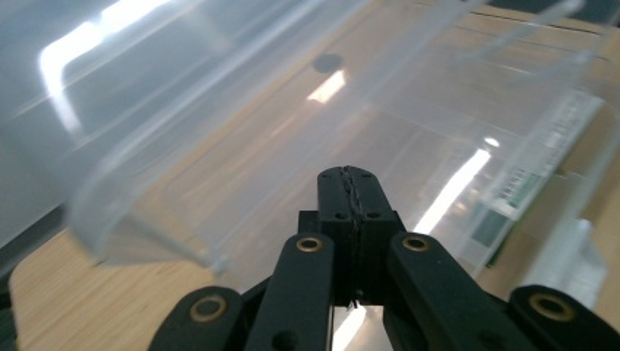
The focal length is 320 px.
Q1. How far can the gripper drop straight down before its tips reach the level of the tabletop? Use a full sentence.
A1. To bring its tips level with the tabletop, the hand must descend 21.8cm.

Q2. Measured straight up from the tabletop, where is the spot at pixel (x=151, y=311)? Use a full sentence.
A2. Measured up from the tabletop, the spot at pixel (x=151, y=311) is at 0.0cm.

